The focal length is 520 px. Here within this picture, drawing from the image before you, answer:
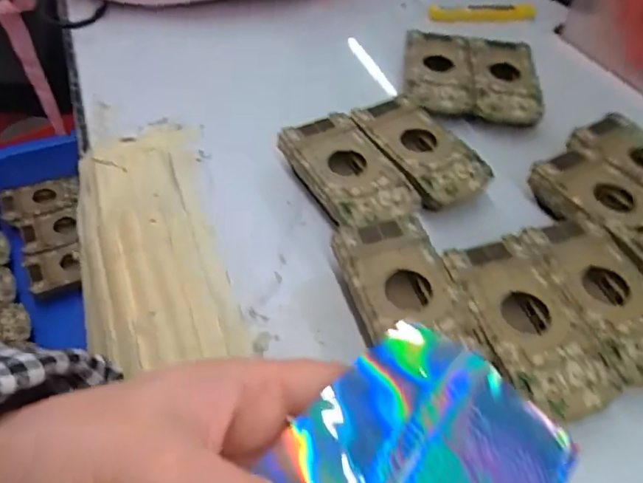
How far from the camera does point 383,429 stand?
0.166m

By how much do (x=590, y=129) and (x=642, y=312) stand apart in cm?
14.4

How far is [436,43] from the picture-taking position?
41.4 centimetres

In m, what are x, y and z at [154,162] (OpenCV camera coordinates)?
(-0.110, -0.052, 0.346)

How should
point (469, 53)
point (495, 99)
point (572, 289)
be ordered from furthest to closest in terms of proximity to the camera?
1. point (469, 53)
2. point (495, 99)
3. point (572, 289)

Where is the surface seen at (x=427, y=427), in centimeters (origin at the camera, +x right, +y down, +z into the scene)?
(3.4, 6.1, 17.0)

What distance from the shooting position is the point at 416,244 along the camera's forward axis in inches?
10.95

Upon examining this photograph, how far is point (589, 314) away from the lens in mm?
257

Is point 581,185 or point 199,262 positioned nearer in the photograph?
point 199,262

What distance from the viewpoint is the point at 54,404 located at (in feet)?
0.531

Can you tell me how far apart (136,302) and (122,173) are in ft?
0.355

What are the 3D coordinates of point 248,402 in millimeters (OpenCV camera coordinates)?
(-24, 54, 175)

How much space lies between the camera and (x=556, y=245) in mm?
286

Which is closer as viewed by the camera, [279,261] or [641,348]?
[641,348]

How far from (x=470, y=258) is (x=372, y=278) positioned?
0.182ft

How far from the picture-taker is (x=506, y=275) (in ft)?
0.888

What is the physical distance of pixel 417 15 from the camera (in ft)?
1.753

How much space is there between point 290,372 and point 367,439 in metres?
0.037

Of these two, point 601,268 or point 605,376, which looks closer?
point 605,376

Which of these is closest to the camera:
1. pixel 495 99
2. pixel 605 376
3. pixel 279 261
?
pixel 605 376

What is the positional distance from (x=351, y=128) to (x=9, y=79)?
1.881 feet

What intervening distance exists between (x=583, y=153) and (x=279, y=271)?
0.685 ft

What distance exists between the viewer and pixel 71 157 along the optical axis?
1.954 ft
